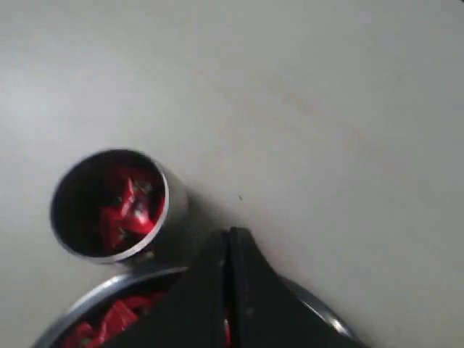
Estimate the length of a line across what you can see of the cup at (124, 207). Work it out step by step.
Physical size: about 6.4 cm
Edges: (115, 263), (134, 151)
Size in the image = sqrt((134 - 115)^2 + (263 - 151)^2) = 114 px
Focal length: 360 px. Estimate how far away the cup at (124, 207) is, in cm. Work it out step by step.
Distance = focal length * physical size / size in the image = 360 * 6.4 / 114 = 20.2 cm
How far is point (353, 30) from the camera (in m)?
0.31
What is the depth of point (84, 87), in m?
0.31
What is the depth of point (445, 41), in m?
0.30
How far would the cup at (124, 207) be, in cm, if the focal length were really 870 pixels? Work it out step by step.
Distance = focal length * physical size / size in the image = 870 * 6.4 / 114 = 48.8 cm
